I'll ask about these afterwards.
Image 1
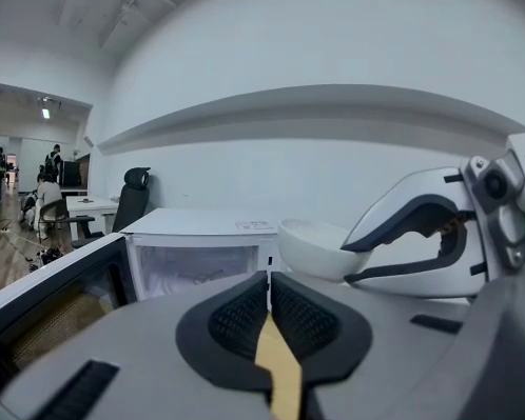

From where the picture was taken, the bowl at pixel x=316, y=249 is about 0.119 m away.
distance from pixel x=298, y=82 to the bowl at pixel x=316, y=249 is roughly 0.622 m
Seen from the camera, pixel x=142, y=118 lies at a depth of 0.987 m.
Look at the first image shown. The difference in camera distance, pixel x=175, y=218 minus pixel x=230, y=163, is -0.402 m.
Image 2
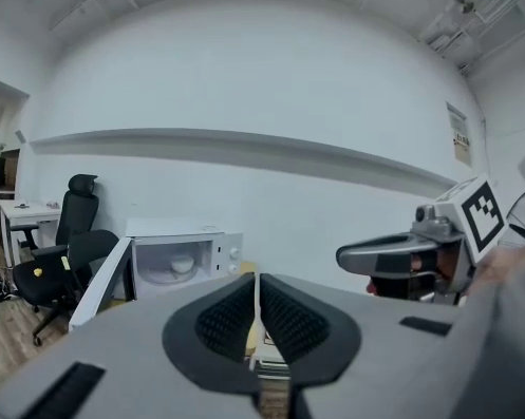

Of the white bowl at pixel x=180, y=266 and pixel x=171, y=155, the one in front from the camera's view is the white bowl at pixel x=180, y=266.
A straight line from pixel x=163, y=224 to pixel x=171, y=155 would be 0.582 m long.
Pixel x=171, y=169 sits 0.967 m from the camera.
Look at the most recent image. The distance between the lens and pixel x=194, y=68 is 0.740 m.
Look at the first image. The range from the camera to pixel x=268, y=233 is 0.389 m.
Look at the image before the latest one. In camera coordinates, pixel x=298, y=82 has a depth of 0.473 m.
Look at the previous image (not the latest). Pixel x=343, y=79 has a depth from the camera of 0.405 m.
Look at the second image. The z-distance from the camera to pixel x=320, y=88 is 0.739 m.
